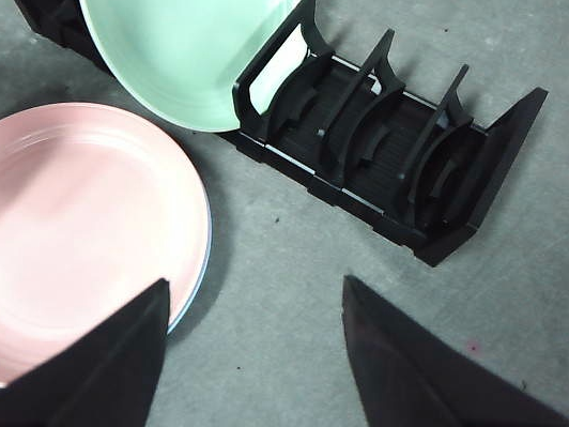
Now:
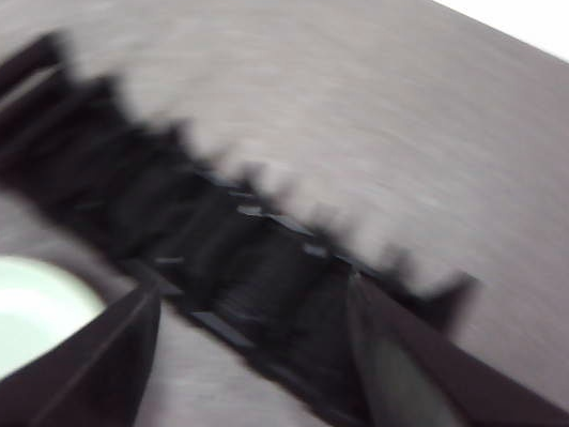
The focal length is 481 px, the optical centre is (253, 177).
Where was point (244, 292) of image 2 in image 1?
[307, 130]
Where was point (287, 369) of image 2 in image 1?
[354, 191]
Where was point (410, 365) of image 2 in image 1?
on the gripper
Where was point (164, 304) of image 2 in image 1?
[230, 143]
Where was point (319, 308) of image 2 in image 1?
[382, 141]
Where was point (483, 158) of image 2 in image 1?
out of view
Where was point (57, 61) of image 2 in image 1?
out of view
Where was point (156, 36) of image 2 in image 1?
out of view
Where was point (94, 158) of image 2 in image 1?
hidden
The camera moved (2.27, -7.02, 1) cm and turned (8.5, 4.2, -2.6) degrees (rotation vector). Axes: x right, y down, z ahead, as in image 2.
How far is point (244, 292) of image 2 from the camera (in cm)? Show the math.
Match in image 1: (307, 130)
Lens distortion: small
Corrected for the turn = (307, 130) rotated by (-8.5, -4.2, 2.6) degrees = (272, 203)
Parallax in y = 203 − 292 = -89 px
Pixels from centre = 203 − 177 = 26 px
Depth = (focal length × move down − pixels from centre × move ahead) ÷ parallax = (481 × (-7.02) − 26 × 1) ÷ (-89) = (-3376.62 − 26) ÷ (-89) = -3402.62 ÷ (-89) = 38.2 cm
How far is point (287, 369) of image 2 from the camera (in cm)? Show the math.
Match in image 1: (354, 191)
Lens distortion: small
Corrected for the turn = (354, 191) rotated by (-8.5, -4.2, 2.6) degrees = (317, 266)
Parallax in y = 266 − 369 = -103 px
Pixels from centre = 266 − 177 = 89 px
Depth = (focal length × move down − pixels from centre × move ahead) ÷ parallax = (481 × (-7.02) − 89 × 1) ÷ (-103) = (-3376.62 − 89) ÷ (-103) = -3465.62 ÷ (-103) = 33.6 cm
